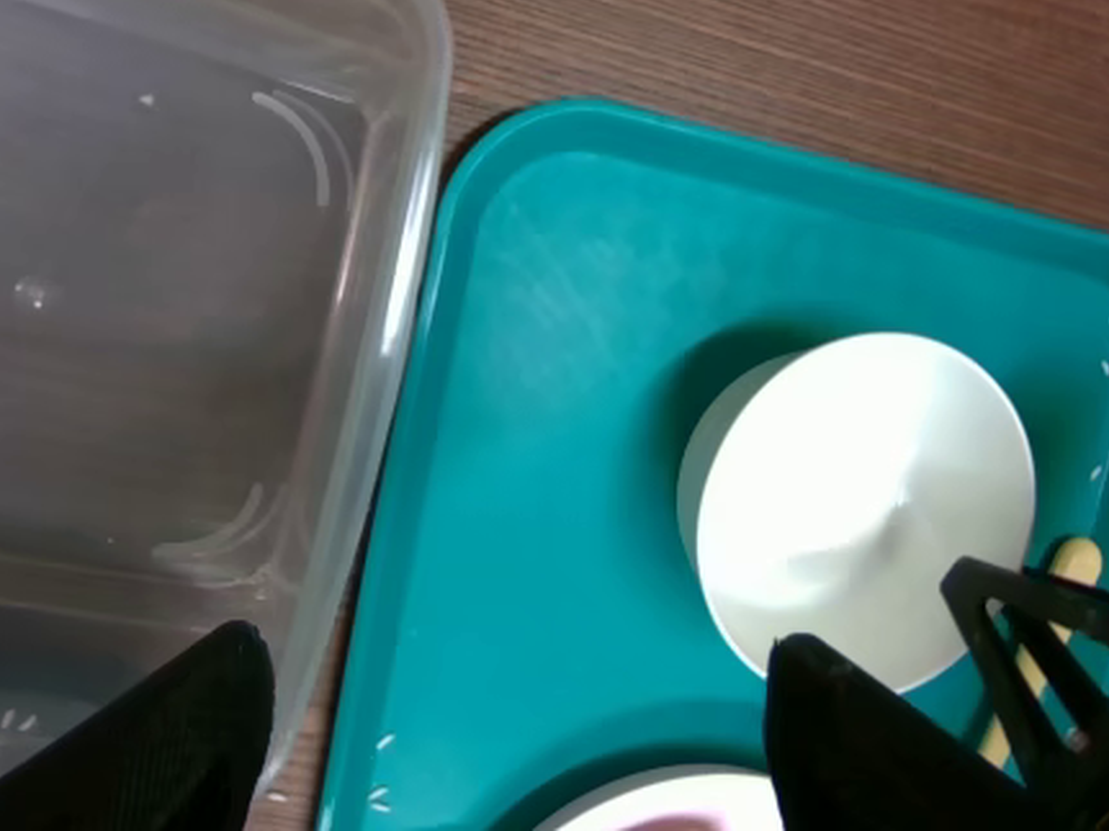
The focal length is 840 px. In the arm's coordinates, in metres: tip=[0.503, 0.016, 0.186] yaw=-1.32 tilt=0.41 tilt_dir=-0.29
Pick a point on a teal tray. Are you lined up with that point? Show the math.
Teal tray: at (665, 250)
Where the gripper would land: (397, 417)
Error right in the picture ~ 0.090 m
Error up in the picture ~ 0.054 m
Picture right, in the arm's axes = (cos(yaw), sin(yaw)) = (cos(-1.32), sin(-1.32)) = (0.248, -0.969)
Picture up, in the arm's axes = (-sin(yaw), cos(yaw)) = (0.969, 0.248)
Move = error right * picture right + error up * picture up = 0.090 * (0.248, -0.969) + 0.054 * (0.969, 0.248) = (0.075, -0.074) m
New position = tip + move = (0.503, 0.016) + (0.075, -0.074) = (0.578, -0.058) m
Distance to move = sqrt(0.075**2 + (-0.074)**2) = 0.105 m
Lined up (within 0.02 m)? 0.105 >= 0.02, so no
